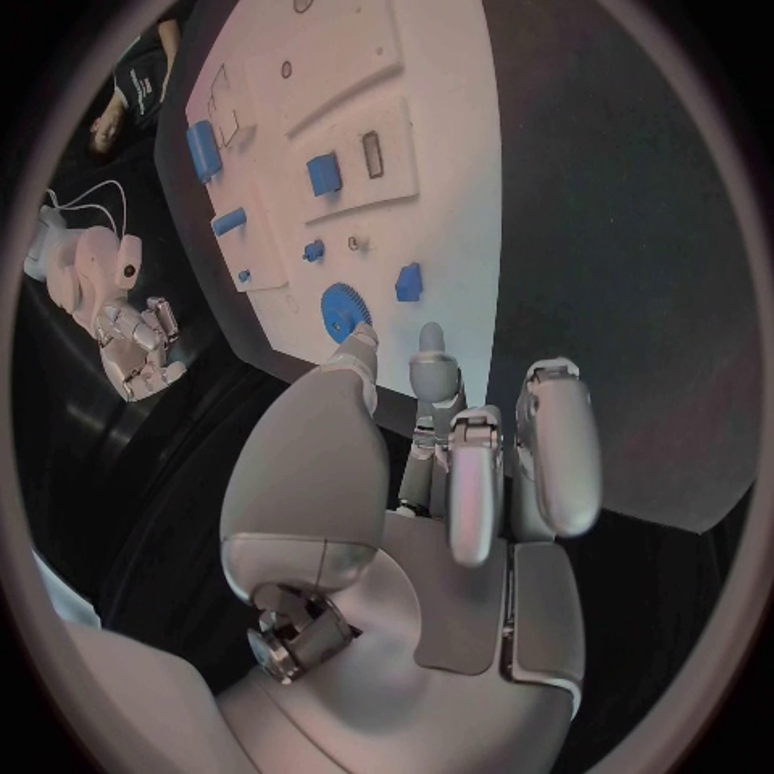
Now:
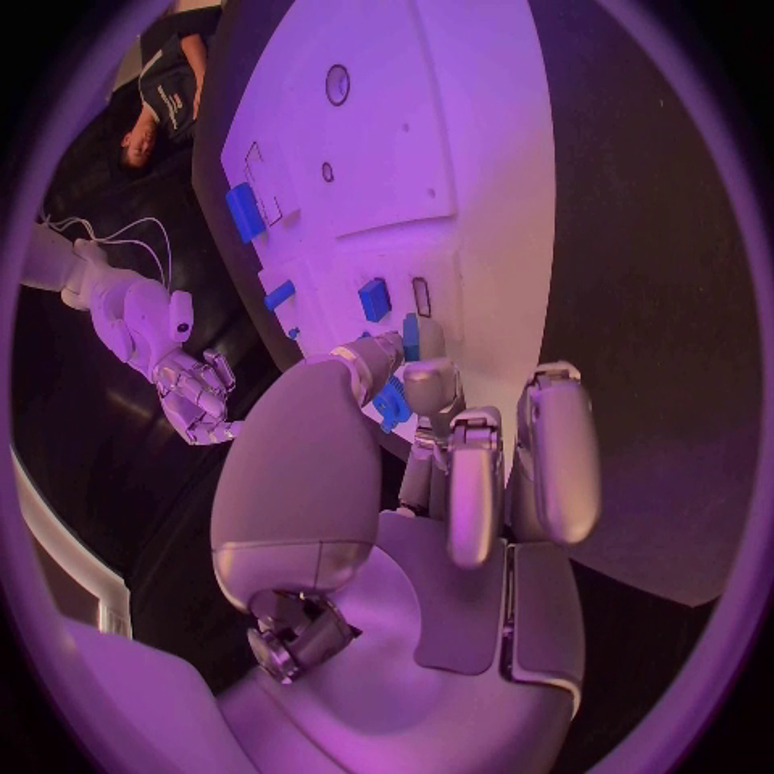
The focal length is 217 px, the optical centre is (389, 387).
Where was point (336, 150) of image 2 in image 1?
[296, 46]
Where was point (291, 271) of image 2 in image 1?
[242, 197]
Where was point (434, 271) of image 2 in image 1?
[384, 121]
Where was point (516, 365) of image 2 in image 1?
[481, 206]
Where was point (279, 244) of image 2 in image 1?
[233, 175]
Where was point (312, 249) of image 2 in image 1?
[264, 162]
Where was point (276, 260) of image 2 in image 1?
[229, 195]
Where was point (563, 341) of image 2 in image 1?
[526, 164]
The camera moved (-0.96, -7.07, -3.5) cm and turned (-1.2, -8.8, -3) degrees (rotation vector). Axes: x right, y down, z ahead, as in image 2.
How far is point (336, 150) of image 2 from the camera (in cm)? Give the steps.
Same point in image 1: (296, 46)
Lens distortion: too large to triangulate
Estimated depth: about 10.8 cm
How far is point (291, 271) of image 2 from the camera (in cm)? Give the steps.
Same point in image 1: (242, 197)
Lens distortion: too large to triangulate
Estimated depth: about 22.9 cm
